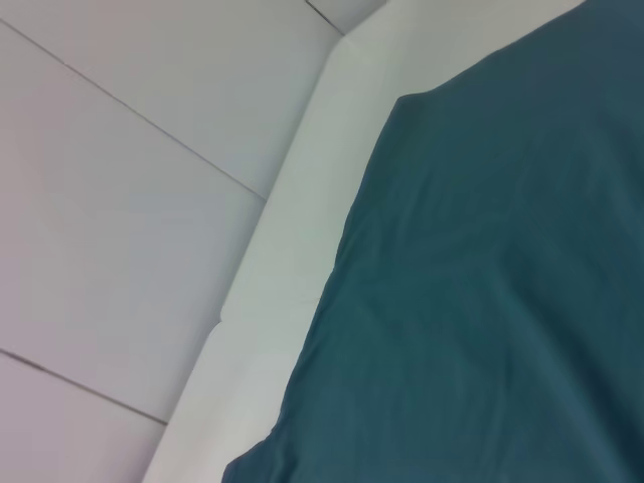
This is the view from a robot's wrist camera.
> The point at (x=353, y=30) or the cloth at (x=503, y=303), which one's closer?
the cloth at (x=503, y=303)
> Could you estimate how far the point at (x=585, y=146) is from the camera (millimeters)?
473 mm
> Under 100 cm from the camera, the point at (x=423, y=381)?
yes
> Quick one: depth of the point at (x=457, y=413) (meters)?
0.431 m
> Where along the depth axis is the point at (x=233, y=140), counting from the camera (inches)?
38.8 in
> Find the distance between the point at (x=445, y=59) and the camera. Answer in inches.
29.5 in
